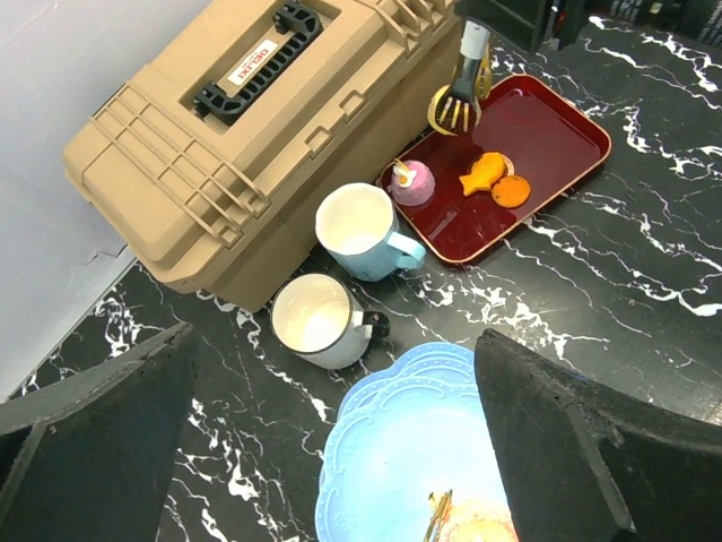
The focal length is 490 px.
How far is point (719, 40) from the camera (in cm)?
30.0
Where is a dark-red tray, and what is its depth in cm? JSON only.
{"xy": [550, 135], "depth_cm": 59.2}
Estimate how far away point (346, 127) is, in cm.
48.1
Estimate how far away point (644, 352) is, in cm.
48.4
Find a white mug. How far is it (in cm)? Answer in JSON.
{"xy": [314, 316], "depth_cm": 49.9}
